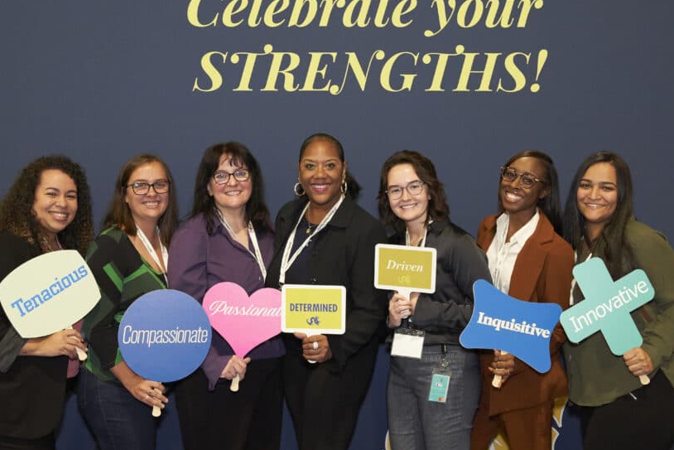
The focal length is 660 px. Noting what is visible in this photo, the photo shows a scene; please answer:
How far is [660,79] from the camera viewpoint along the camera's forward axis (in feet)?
10.7

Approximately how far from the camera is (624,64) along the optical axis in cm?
326

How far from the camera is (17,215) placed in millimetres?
2421

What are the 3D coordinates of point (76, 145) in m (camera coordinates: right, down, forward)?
(-1.31, -0.40, 3.28)

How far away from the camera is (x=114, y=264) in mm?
2477

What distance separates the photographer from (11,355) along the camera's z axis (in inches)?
89.7

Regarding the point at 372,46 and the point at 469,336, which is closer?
the point at 469,336

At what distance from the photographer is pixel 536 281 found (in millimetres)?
2501

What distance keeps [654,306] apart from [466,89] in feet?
4.44

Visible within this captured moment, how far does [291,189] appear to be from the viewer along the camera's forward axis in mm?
3286

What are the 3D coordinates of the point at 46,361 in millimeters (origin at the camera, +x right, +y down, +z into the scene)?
(-1055, 497, 2373)

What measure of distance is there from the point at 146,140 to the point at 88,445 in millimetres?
1558

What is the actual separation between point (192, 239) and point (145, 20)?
1.39 meters

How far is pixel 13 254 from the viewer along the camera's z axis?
2.33 m

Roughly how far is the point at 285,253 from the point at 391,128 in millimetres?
1023

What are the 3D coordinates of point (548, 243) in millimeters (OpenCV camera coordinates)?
(792, 68, 2512)

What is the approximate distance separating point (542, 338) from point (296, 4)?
197 cm

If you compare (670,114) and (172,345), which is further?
(670,114)

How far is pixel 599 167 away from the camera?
2.51 metres

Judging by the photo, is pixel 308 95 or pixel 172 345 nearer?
pixel 172 345

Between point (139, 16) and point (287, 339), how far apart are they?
182 centimetres
